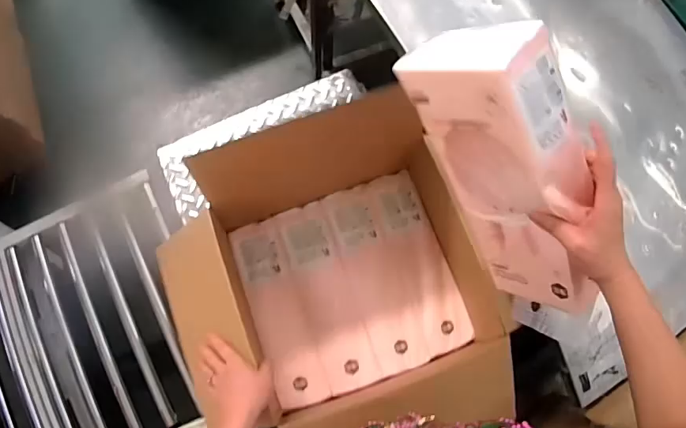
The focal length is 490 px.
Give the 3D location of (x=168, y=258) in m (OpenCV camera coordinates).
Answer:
(-0.277, 0.073, 0.747)

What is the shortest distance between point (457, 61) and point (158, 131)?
1.365 meters

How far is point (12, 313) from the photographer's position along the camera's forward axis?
906mm

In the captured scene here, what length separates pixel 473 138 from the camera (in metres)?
0.476

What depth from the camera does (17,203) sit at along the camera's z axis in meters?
1.569

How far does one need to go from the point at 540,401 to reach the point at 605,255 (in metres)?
0.607

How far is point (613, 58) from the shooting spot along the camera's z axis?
84.2 cm

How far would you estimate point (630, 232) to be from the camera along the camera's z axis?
70.0cm

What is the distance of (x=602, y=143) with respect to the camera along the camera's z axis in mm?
440

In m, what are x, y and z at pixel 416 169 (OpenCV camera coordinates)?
(0.138, -0.080, 0.899)

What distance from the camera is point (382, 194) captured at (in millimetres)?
889

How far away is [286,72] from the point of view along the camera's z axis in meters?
1.685

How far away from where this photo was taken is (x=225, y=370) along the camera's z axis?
0.644 metres

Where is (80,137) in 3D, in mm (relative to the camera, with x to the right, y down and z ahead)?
(-934, -275, 1554)
